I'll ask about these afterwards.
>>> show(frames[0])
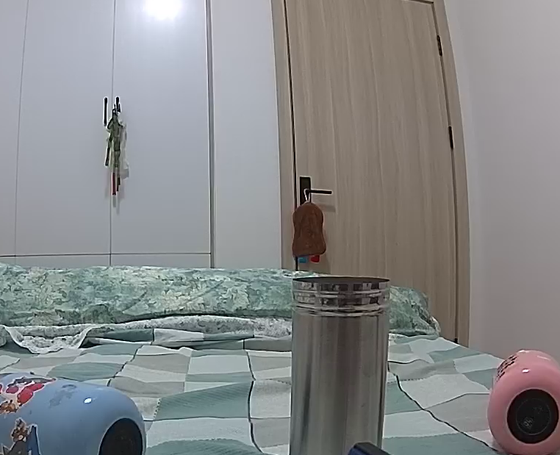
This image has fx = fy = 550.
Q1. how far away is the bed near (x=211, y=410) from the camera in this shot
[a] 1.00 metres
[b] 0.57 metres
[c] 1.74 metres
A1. b

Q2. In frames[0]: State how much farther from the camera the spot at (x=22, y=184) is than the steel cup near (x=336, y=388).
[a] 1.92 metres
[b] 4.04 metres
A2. a

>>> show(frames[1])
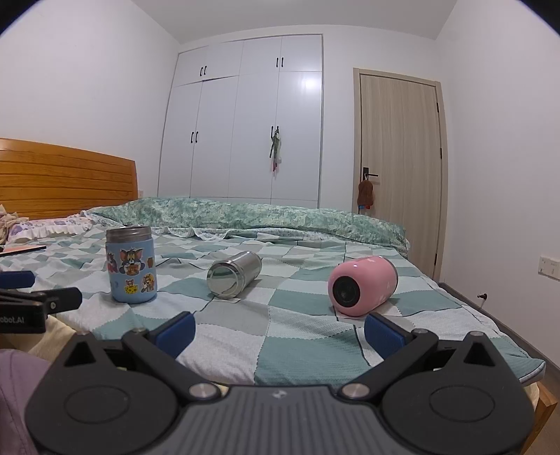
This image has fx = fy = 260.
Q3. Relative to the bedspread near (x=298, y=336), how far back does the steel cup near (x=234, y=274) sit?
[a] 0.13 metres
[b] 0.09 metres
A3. a

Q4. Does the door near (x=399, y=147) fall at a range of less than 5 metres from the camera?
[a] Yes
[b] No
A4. a

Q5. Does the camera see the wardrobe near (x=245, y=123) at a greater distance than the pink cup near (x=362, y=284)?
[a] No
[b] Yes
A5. b

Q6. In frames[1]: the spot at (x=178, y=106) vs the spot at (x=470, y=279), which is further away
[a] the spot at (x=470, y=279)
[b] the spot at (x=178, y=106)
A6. b

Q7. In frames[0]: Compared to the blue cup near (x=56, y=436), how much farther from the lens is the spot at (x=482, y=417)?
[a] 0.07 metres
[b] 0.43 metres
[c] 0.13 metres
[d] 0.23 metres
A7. d

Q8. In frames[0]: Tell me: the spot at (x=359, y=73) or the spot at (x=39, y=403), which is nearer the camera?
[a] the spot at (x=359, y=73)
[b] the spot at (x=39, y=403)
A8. b

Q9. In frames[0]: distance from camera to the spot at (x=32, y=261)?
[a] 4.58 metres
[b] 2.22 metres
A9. b

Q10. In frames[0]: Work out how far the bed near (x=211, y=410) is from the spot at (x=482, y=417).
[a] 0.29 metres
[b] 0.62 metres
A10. a

